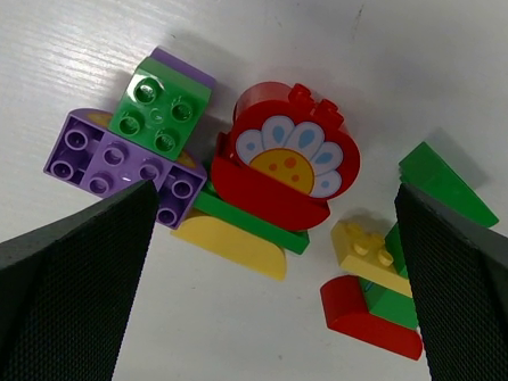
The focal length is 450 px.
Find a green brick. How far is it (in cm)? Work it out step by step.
Position in the image: (209, 203)
Edge pixels: (199, 194), (305, 247)
Span in pixels = √((305 − 199)² + (247 − 194)²) = 119 px
Physical span ≈ 6.0 cm
Distance from the camera = focal length × physical span / span in pixels = 450 × 6.0 / 119 = 22.7 cm
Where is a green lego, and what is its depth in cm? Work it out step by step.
Position in the image: (161, 108)
Edge pixels: (142, 145), (178, 73)
Span in pixels = √((178 − 142)² + (145 − 73)²) = 80 px
Physical span ≈ 3.4 cm
Distance from the camera = focal length × physical span / span in pixels = 450 × 3.4 / 80 = 19.1 cm
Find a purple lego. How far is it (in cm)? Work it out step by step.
Position in the image: (161, 55)
Edge pixels: (154, 51), (213, 85)
Span in pixels = √((213 − 154)² + (85 − 51)²) = 68 px
Physical span ≈ 3.2 cm
Distance from the camera = focal length × physical span / span in pixels = 450 × 3.2 / 68 = 21.2 cm
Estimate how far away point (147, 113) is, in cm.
18.5
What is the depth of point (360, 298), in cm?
25.6
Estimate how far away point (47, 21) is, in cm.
20.4
